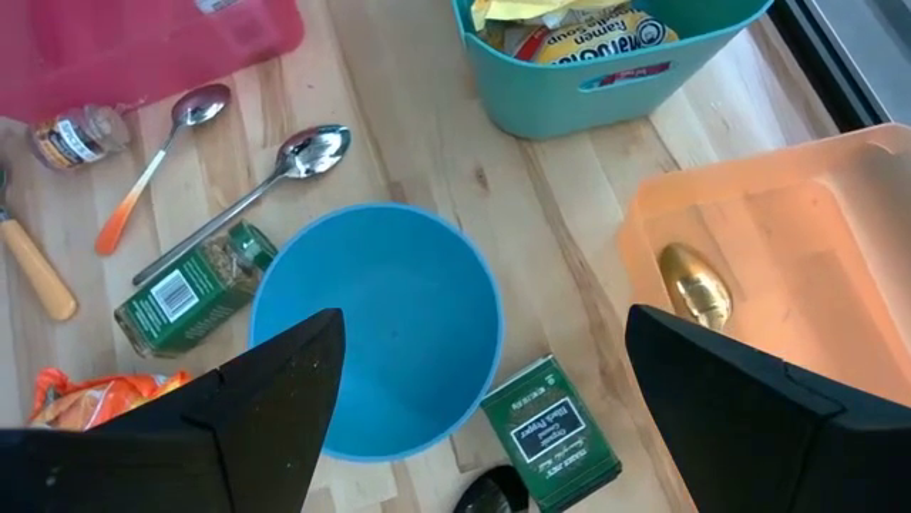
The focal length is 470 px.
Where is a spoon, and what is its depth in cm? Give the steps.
Location: (201, 104)
Opposite edges: (95, 241), (216, 84)
Apparent size = √((216 - 95)² + (241 - 84)²) = 198 px
Physical size ≈ 16.0 cm
Distance from the camera = focal length · physical size / apparent size = 470 · 16.0 / 198 = 38.0 cm
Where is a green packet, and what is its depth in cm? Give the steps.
Location: (548, 433)
Opposite edges: (512, 459), (588, 412)
Apparent size = √((588 - 512)² + (459 - 412)²) = 89 px
Physical size ≈ 5.6 cm
Distance from the camera = focal length · physical size / apparent size = 470 · 5.6 / 89 = 29.6 cm
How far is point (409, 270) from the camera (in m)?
0.33
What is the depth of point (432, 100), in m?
0.39
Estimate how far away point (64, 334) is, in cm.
35.2
